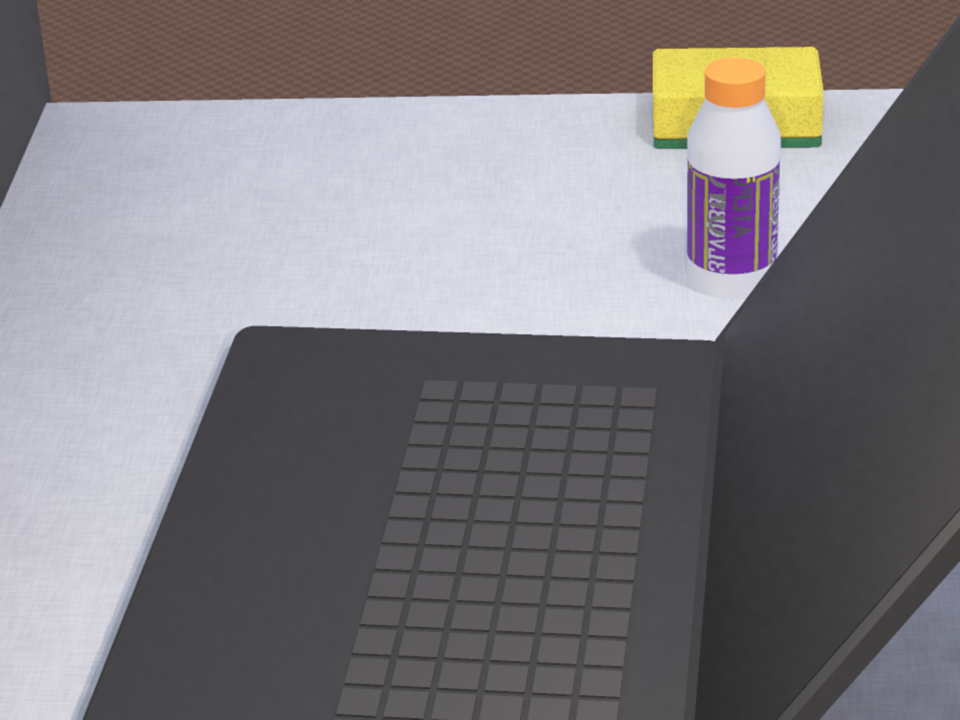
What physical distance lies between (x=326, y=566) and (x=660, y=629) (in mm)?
149

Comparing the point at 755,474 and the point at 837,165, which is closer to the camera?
the point at 755,474

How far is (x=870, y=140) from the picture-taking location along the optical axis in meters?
1.119

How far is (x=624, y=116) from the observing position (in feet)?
4.691

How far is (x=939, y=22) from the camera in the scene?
12.087 feet

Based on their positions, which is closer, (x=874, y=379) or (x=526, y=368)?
(x=874, y=379)

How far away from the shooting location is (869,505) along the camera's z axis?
0.887 m

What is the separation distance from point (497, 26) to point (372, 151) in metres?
2.365

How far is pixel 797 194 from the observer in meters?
1.342

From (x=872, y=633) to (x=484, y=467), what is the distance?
0.313 m

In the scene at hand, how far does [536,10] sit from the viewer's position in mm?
3780

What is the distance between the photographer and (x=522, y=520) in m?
1.074

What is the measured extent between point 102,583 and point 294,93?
8.358 feet

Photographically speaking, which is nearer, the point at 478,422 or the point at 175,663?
the point at 175,663

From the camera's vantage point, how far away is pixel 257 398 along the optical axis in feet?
3.832

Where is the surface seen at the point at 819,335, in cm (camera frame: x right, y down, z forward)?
(14.5, -1.0, 104.4)

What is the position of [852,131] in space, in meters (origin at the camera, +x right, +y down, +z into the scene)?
(0.213, -0.131, 1.402)
